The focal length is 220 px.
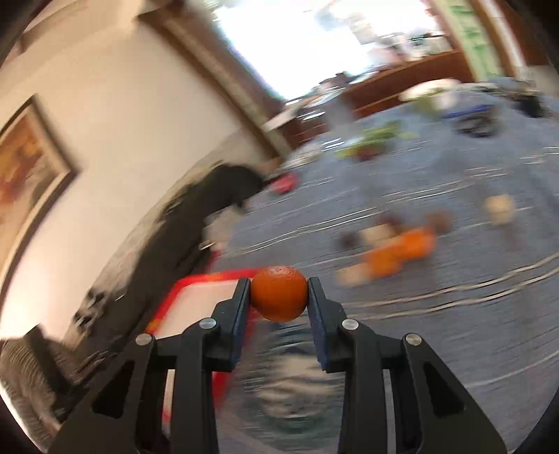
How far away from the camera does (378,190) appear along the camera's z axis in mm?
302

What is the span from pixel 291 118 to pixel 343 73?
0.413 metres

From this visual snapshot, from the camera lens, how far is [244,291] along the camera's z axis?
0.101 m

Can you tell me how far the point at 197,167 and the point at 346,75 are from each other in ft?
3.869

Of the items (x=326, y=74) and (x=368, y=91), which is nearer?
(x=368, y=91)

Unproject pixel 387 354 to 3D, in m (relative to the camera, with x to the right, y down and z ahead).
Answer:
(0.040, 0.045, 0.061)

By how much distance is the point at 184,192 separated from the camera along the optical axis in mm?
1389

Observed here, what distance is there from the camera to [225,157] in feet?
5.256

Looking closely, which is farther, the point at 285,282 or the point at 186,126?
the point at 186,126

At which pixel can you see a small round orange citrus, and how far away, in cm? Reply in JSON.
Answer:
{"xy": [278, 293], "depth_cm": 10.1}

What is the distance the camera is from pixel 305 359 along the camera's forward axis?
0.608ft

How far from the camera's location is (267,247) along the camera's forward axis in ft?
1.322

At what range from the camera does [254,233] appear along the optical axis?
0.479 meters

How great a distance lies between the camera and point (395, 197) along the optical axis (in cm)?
26.5

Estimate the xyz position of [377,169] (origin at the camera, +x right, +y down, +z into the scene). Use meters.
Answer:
(0.181, -0.110, 0.345)

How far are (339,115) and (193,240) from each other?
3.364 ft

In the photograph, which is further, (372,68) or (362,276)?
(372,68)

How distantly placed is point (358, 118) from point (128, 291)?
1488mm
